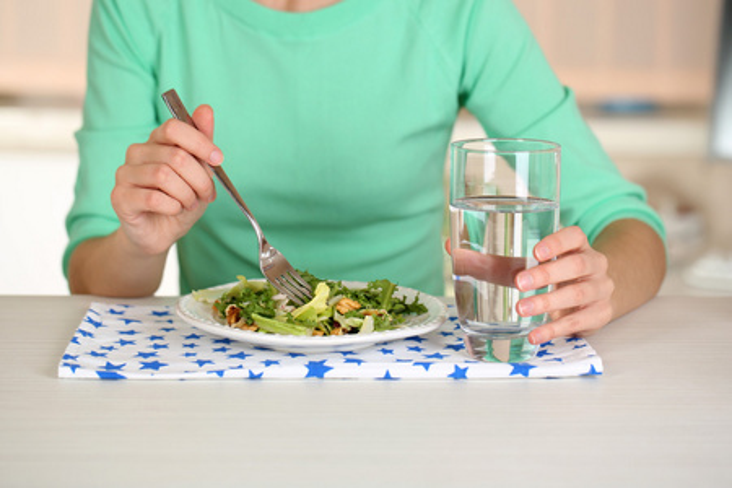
* **required jaw opening for the glass of water near [500, 238] (meters):** 0.073
* **bigger (the metal fork near [265, 251] or the glass of water near [500, 238]):** metal fork
* **the salad greens near [314, 313] measured length (meters):** 0.174
* **the white plate near [318, 344] major axis length (meters):** 0.185
* **the blue star print napkin near [225, 357] z distance from camera (meters):** 1.012
* **the blue star print napkin near [225, 357] estimated length (meters):** 0.385
